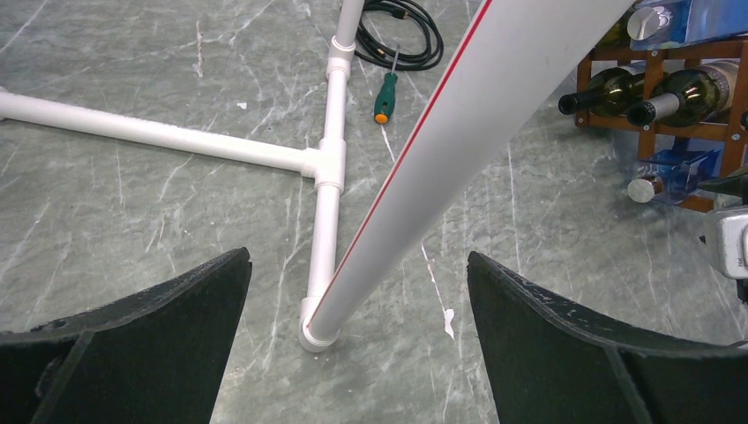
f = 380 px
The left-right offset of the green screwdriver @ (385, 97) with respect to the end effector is 2 cm right.
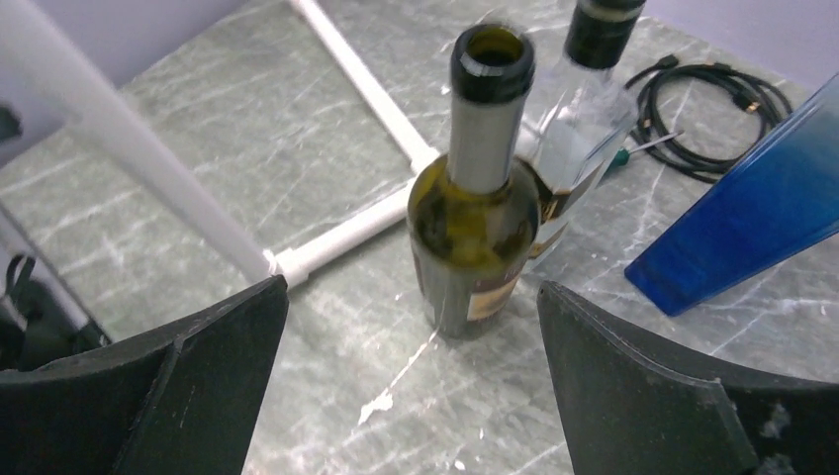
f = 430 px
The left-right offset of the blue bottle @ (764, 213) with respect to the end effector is 21 cm right.
